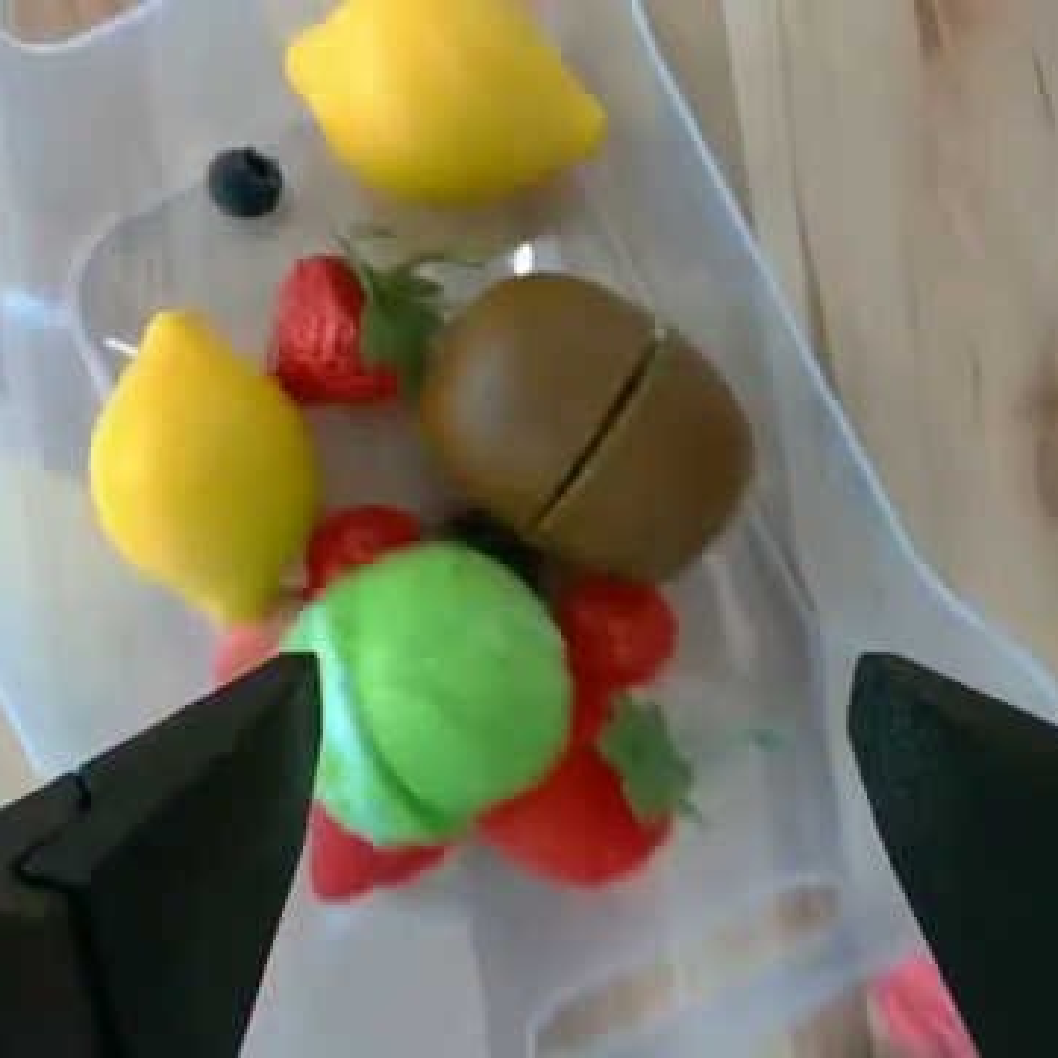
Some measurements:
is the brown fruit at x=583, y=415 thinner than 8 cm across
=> Yes.
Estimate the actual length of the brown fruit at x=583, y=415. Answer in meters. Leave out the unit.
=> 0.063
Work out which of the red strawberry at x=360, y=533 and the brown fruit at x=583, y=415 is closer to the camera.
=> brown fruit
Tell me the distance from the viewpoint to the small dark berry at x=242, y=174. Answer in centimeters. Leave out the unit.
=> 20.0
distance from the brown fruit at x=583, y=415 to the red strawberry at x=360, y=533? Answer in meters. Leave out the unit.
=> 0.054
